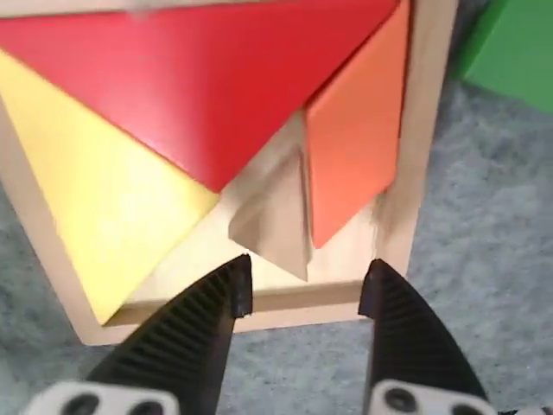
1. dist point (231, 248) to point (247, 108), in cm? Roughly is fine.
5
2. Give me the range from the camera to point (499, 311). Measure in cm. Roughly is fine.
17
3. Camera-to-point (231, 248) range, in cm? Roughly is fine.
14
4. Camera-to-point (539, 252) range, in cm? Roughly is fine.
15
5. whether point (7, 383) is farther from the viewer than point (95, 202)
Yes.
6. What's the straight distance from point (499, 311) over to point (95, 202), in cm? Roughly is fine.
16
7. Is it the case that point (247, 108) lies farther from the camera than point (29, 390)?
No.
